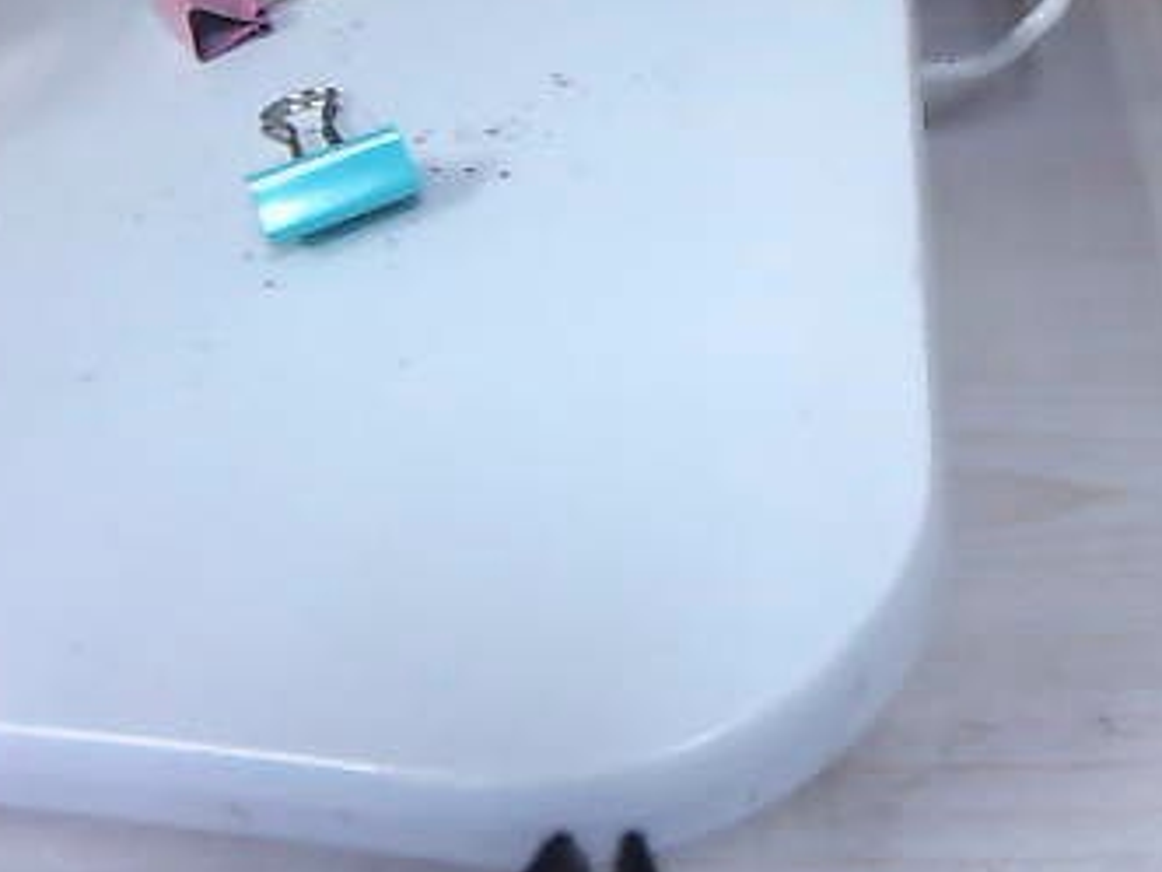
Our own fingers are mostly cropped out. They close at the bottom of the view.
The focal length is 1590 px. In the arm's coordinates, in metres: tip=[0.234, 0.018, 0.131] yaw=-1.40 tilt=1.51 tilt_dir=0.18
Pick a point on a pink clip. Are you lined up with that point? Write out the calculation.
Pink clip: at (211, 5)
Going straight down, the gripper lands: below the picture
Gap right in the picture ≈ -0.112 m
Gap up in the picture ≈ 0.228 m
Picture right, in the arm's axes = (cos(yaw), sin(yaw)) = (cos(-1.40), sin(-1.40)) = (0.170, -0.985)
Picture up, in the arm's axes = (-sin(yaw), cos(yaw)) = (0.985, 0.170)
Move = gap right · picture right + gap up · picture up = -0.112 · (0.170, -0.985) + 0.228 · (0.985, 0.170) = (0.206, 0.149) m
New position = tip + move = (0.234, 0.018) + (0.206, 0.149) = (0.440, 0.167) m
Distance to move = √(0.206² + 0.149²) = 0.254 m
Lined up (within 0.02 m)? 0.254 ≥ 0.02, so no
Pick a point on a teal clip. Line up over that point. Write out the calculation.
Teal clip: at (330, 183)
Going straight down, the gripper lands: below the picture
Gap right in the picture ≈ -0.071 m
Gap up in the picture ≈ 0.159 m
Picture right, in the arm's axes = (cos(yaw), sin(yaw)) = (cos(-1.40), sin(-1.40)) = (0.170, -0.985)
Picture up, in the arm's axes = (-sin(yaw), cos(yaw)) = (0.985, 0.170)
Move = gap right · picture right + gap up · picture up = -0.071 · (0.170, -0.985) + 0.159 · (0.985, 0.170) = (0.145, 0.097) m
New position = tip + move = (0.234, 0.018) + (0.145, 0.097) = (0.379, 0.115) m
Distance to move = √(0.145² + 0.097²) = 0.174 m
Already lined up (within 0.02 m)? 0.174 ≥ 0.02, so no
